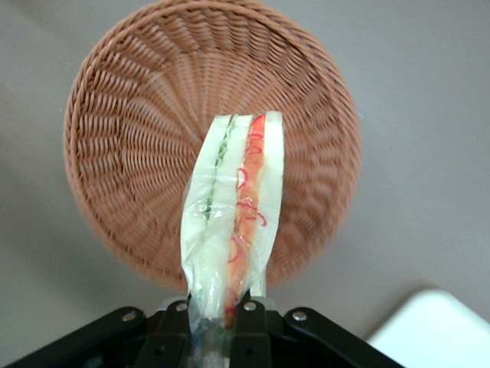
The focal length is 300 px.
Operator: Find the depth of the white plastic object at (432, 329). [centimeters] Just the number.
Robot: 35.9
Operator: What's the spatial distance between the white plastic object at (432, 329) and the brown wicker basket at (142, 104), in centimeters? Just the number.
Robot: 43.1
